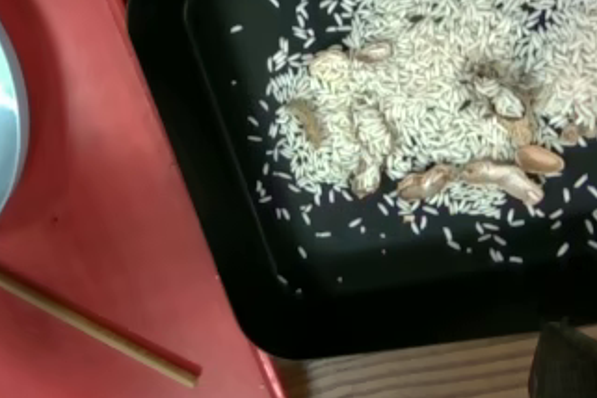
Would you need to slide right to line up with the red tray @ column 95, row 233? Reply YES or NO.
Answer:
NO
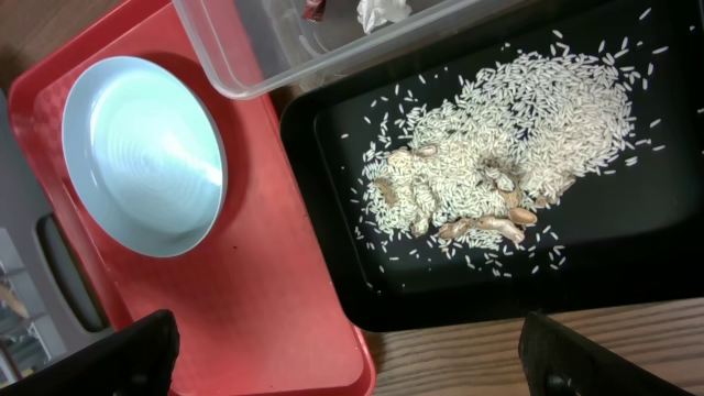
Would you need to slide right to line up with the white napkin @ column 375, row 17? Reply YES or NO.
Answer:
YES
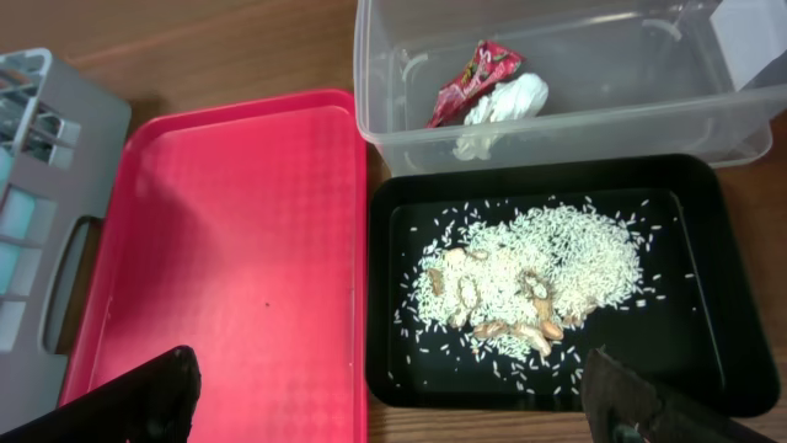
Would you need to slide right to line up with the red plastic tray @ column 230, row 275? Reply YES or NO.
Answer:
NO
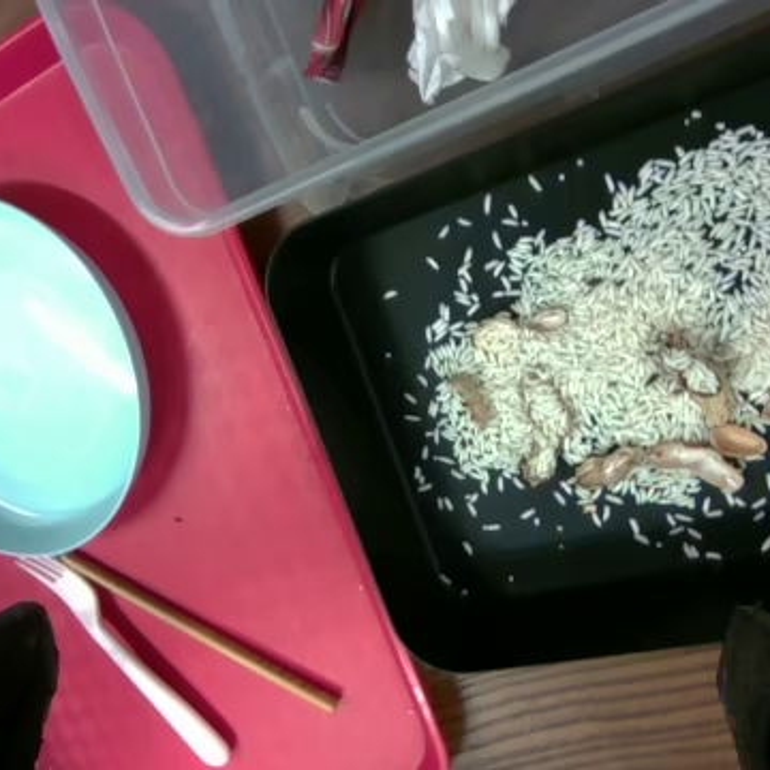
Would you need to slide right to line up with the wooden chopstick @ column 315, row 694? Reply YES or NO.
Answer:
NO
